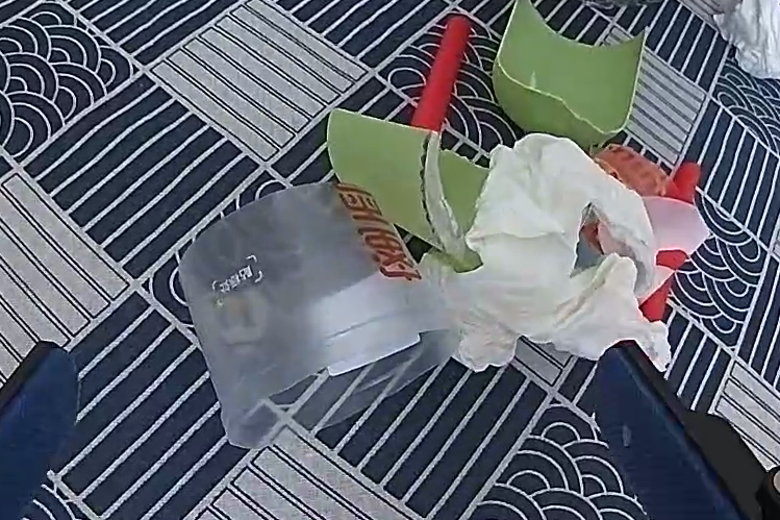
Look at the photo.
<question>If depth is the z coordinate along the optical axis, pointing away from the lens, is the depth of the white tissue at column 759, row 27 lower than that of the translucent plastic wrapper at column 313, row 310?
A. no
B. yes</question>
<answer>A. no</answer>
<question>Turned upside down by a half turn, would the image show the white tissue in its left half?
A. no
B. yes</question>
<answer>B. yes</answer>
<question>If the white tissue and the translucent plastic wrapper were slid sideways until both sat on one line of sight from the camera, which would block the view of the other, the white tissue or the translucent plastic wrapper?
A. the translucent plastic wrapper
B. the white tissue</question>
<answer>A. the translucent plastic wrapper</answer>
<question>Scanning the image left to right, which of the translucent plastic wrapper or the white tissue would the arm reach last?
A. the translucent plastic wrapper
B. the white tissue</question>
<answer>B. the white tissue</answer>
